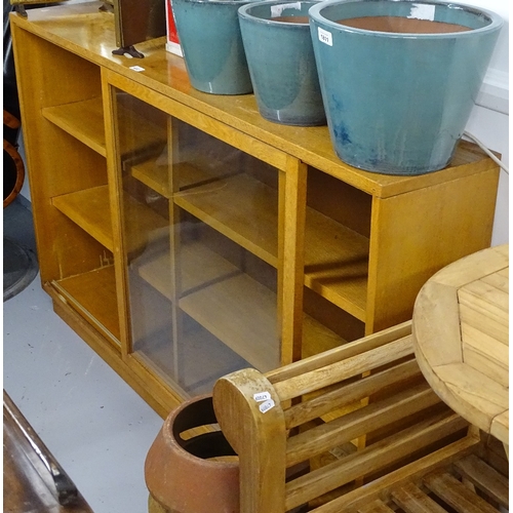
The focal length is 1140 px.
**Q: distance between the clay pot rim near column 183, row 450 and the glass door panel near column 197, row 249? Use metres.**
around 0.73 m

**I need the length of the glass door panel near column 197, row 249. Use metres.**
around 0.75 m

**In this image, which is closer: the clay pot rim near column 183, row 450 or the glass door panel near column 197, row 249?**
the clay pot rim

